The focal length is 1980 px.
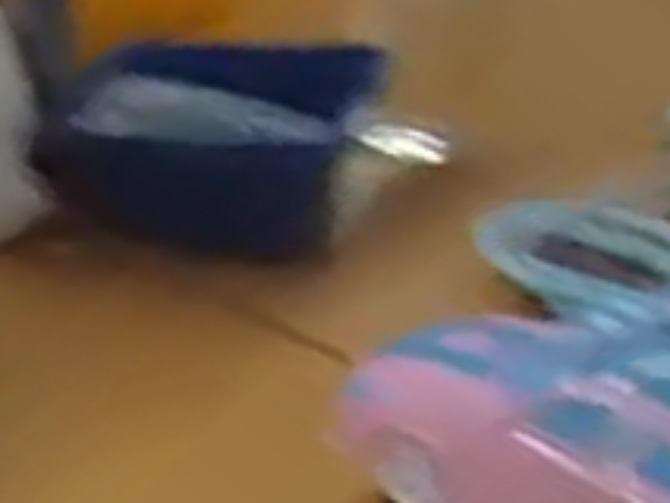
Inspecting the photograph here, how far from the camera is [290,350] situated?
2.683 ft

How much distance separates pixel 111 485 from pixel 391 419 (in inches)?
5.64

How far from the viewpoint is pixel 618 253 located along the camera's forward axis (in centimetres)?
86.2

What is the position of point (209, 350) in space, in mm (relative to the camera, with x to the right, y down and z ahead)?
(-53, 41, 827)

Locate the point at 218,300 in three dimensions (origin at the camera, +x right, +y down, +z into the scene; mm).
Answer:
(-50, 21, 848)

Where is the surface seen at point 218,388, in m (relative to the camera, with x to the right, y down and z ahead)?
(-0.047, 0.056, 0.807)

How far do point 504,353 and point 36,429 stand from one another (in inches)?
7.76

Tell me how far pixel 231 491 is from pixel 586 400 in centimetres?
16.7

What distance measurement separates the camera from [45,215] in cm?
86.1

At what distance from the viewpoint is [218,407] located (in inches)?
31.43

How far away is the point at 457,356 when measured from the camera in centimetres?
69.4

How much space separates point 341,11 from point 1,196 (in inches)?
8.82

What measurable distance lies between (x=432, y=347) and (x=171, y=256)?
19.7 centimetres

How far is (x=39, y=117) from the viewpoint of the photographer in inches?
33.76

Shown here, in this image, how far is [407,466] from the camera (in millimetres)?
674

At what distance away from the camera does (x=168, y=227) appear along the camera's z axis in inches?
34.14

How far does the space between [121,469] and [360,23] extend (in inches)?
12.81

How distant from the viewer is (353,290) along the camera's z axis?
0.828m
